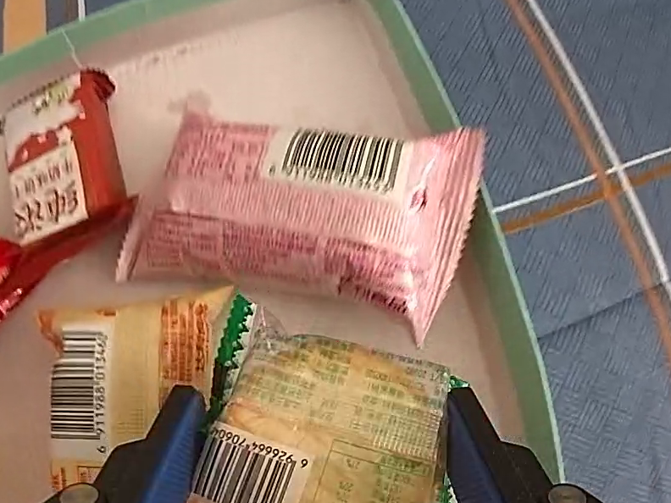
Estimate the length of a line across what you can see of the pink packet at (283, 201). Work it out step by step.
Actual size ≈ 9.1 cm
Edges: (164, 176), (464, 240)
Size in the image = √((464 - 164)² + (240 - 176)²) = 307 px
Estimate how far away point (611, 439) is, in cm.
15.4
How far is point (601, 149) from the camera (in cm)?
18.1
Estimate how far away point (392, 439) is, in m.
0.11
